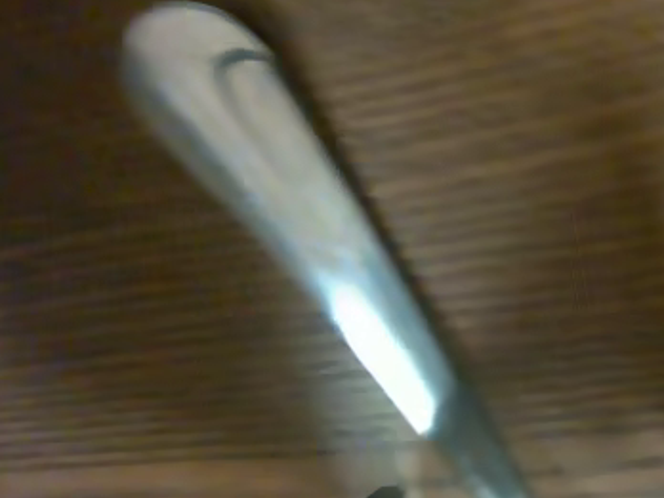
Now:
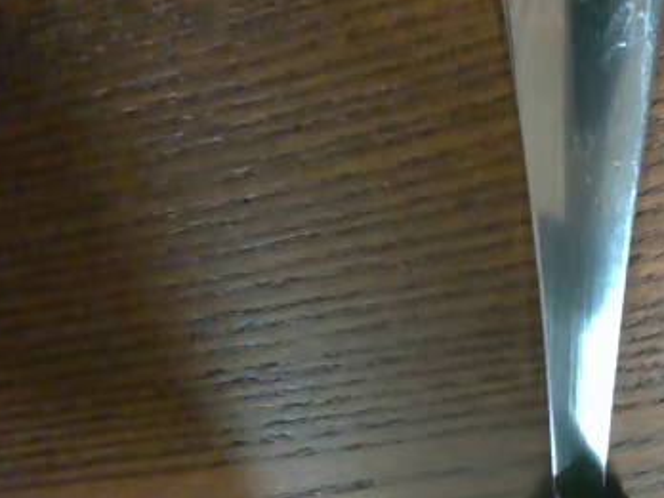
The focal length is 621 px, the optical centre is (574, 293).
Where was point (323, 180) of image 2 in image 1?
[448, 183]
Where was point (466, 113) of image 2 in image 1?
[594, 124]
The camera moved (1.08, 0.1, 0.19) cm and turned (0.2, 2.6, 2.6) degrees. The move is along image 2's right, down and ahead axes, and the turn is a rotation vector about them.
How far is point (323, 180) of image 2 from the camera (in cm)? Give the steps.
Same point in image 1: (448, 183)
Lens distortion: small
With the camera's turn undone = (448, 183) rotated by (-0.2, -2.6, -2.6) degrees = (414, 191)
Parallax in x = 414 - 323 = 91 px
Pixels from centre = 414 - 574 = -160 px
Depth = (focal length * move right - pixels from centre * move ahead) / parallax = (621 * 1.08 - (-160) * 0.19) / 91 = (670.68 - (-30.4)) / 91 = 701.08 / 91 = 7.7 cm
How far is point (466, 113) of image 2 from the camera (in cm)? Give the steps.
Same point in image 1: (594, 124)
Lens distortion: small
With the camera's turn undone = (594, 124) rotated by (-0.2, -2.6, -2.6) degrees = (558, 126)
Parallax in x = 558 - 466 = 92 px
Pixels from centre = 558 - 574 = -16 px
Depth = (focal length * move right - pixels from centre * move ahead) / parallax = (621 * 1.08 - (-16) * 0.19) / 92 = (670.68 - (-3.04)) / 92 = 673.72 / 92 = 7.3 cm
